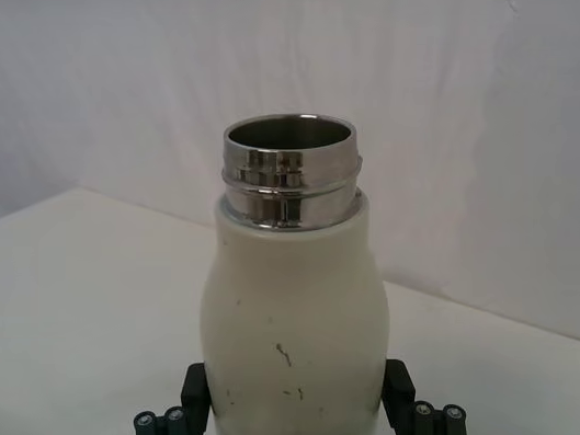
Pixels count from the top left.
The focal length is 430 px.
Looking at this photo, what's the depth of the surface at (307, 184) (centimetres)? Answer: The camera is 11.2 cm from the surface at (307, 184).
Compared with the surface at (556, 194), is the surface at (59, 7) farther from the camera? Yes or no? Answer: Yes
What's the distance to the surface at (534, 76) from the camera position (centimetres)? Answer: Roughly 29.0 cm.
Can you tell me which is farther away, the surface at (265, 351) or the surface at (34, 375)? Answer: The more distant is the surface at (34, 375).
